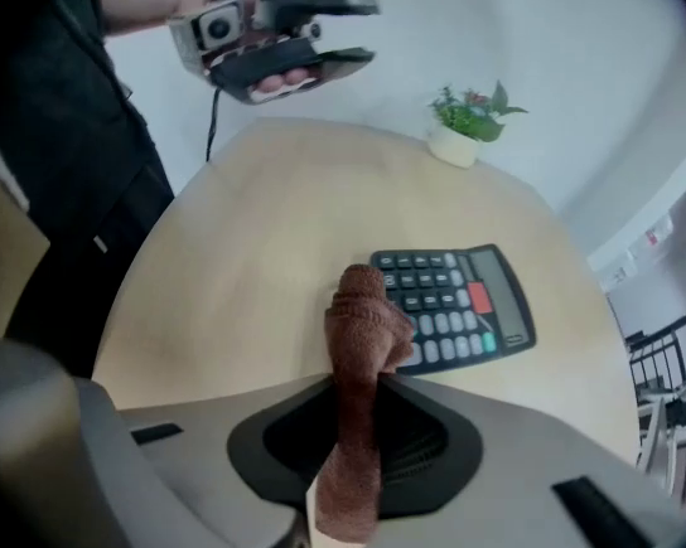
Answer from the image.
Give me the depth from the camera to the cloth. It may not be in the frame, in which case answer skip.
9.5 cm
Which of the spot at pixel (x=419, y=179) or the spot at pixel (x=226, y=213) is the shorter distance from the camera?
the spot at pixel (x=226, y=213)
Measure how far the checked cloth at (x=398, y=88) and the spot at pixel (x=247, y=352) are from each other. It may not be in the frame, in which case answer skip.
skip
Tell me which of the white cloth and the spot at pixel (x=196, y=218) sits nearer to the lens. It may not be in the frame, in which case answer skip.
skip
